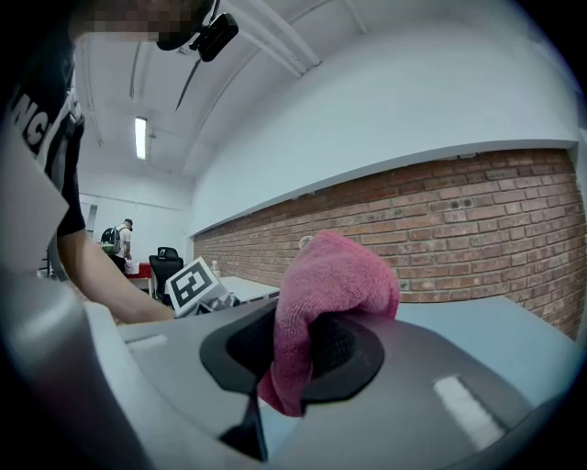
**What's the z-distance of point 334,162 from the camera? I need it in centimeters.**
70.3 cm

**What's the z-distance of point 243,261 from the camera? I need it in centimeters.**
142.3 cm

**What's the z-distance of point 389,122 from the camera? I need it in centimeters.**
51.2 cm

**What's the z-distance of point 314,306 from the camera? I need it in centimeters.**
6.8 cm

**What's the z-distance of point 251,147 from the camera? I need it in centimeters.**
134.9 cm

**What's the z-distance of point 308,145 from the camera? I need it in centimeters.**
83.4 cm

